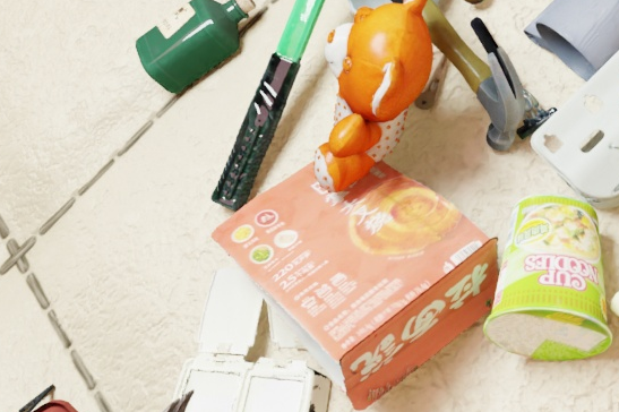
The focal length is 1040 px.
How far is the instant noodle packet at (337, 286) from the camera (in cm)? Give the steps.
Endpoints: (298, 170), (446, 346)
Real size ~ 19.5 cm
Apparent size = sqrt((446 - 298)**2 + (346 - 170)**2) = 230 px
Depth = focal length * real size / apparent size = 1040 * 19.5 / 230 = 88.2 cm
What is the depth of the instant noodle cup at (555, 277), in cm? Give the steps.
Endpoints: (547, 195), (547, 360)
Real size ~ 13.1 cm
Apparent size = 360 - 195 = 165 px
Depth = focal length * real size / apparent size = 1040 * 13.1 / 165 = 82.6 cm
